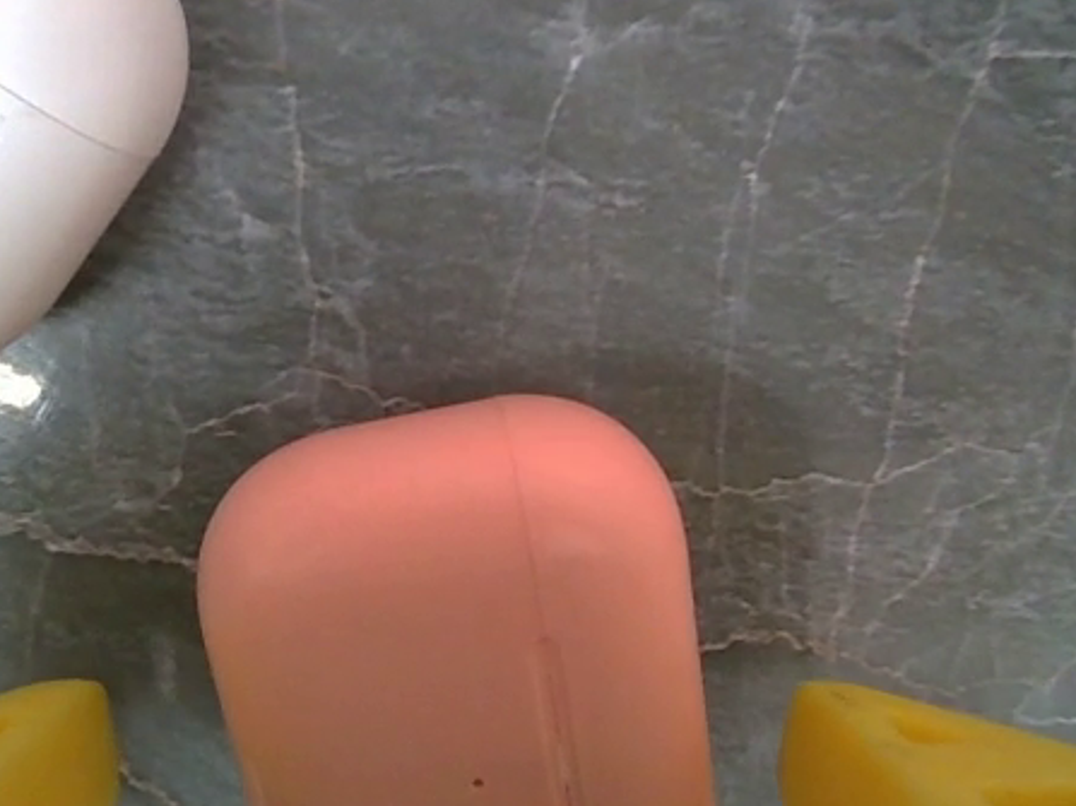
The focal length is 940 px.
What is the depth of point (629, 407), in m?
0.096
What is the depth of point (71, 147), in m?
0.072
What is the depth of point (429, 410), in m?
0.087
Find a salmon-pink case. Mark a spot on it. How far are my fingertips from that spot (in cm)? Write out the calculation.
Where the fingertips would meet: at (449, 723), depth ≈ 9.3 cm
Salmon-pink case: at (448, 593), depth ≈ 7.9 cm
Ahead = object depth − fingertip depth = 7.9 − 9.3 = -1.4 cm
Right of the fingertips ≈ 0.0 cm
Down from the fingertips ≈ -1.7 cm
Distance = √(ahead² + right² + down²) = √((-1.4)² + 0.0² + (-1.7)²) = 2.2 cm
